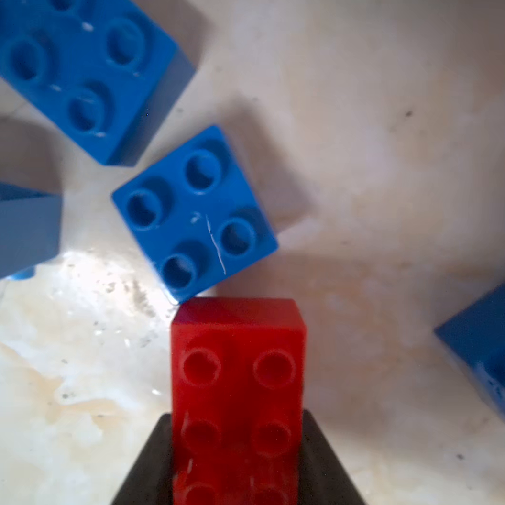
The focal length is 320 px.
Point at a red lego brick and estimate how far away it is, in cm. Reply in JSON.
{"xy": [236, 338], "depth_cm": 7.5}
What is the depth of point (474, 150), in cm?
8.9
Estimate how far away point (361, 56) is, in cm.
8.7
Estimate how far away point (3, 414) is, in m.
0.121
